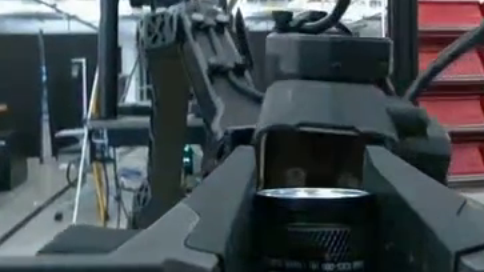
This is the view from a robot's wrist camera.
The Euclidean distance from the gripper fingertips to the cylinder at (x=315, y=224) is 2.5 cm.
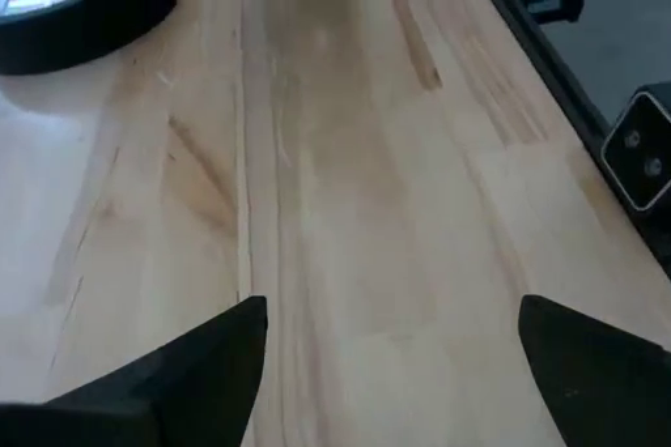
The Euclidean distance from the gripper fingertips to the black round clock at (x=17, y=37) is 36.3 cm.
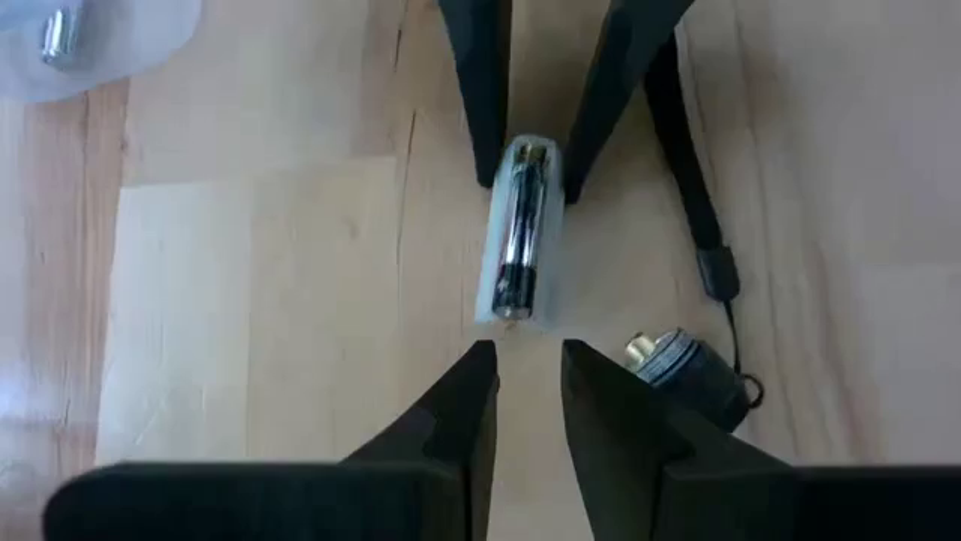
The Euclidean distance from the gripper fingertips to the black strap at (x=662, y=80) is 10.0 cm.
